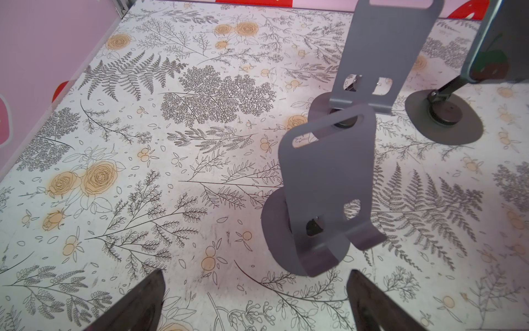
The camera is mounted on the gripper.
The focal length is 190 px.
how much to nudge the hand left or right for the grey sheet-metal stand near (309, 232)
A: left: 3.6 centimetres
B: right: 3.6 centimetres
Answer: B
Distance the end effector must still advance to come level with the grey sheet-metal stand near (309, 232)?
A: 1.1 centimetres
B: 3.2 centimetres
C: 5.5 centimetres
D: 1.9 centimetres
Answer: B
